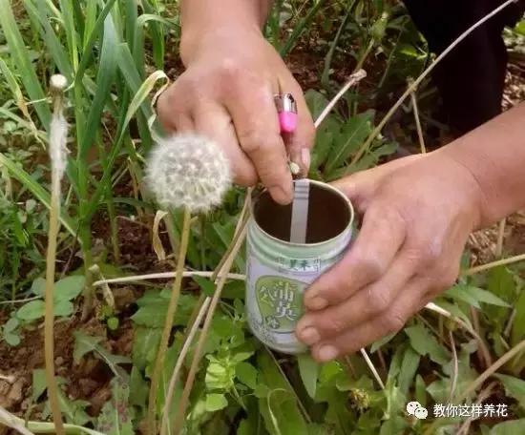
(1) How long is the tin can with green label @ x=290, y=260 in actual size?
Solution: 10.6 cm
(2) Before I do anything, I need to know how wide the pink pen is.
Solution: 1.2 cm
